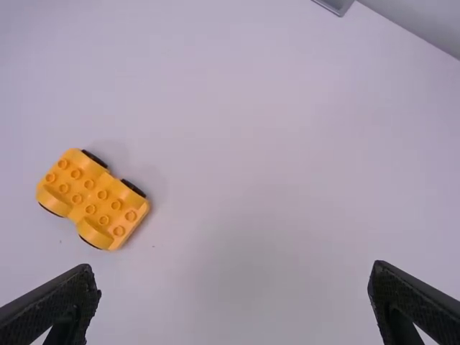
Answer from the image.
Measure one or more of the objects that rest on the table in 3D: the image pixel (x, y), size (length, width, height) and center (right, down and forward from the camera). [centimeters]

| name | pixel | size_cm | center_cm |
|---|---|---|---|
| yellow toy car base | [105, 209] | [9.4, 5.9, 3.0] | [-12.2, 2.3, 25.4] |

